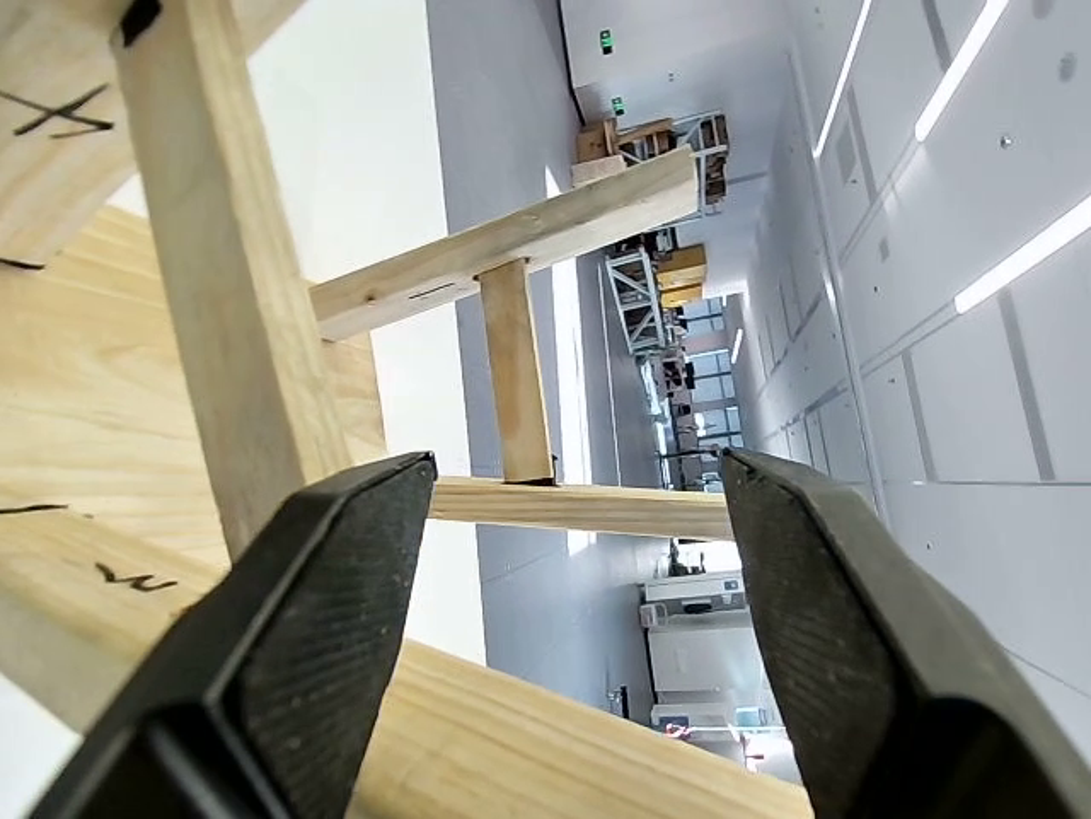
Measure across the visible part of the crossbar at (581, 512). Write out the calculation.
Real span ≈ 2.1 cm
Edges: (580, 530), (584, 485)
Span in the image = sqrt((584 - 580)^2 + (530 - 485)^2) = 45 px
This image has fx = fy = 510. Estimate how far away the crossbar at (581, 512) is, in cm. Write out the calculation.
Depth = focal length * real span / span in the image = 510 * 2.1 / 45 = 23.8 cm
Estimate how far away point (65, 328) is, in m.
0.180
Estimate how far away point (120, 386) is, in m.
0.194
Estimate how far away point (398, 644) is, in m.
0.088
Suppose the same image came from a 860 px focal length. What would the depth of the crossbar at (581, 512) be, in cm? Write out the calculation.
Depth = focal length * real span / span in the image = 860 * 2.1 / 45 = 40.1 cm
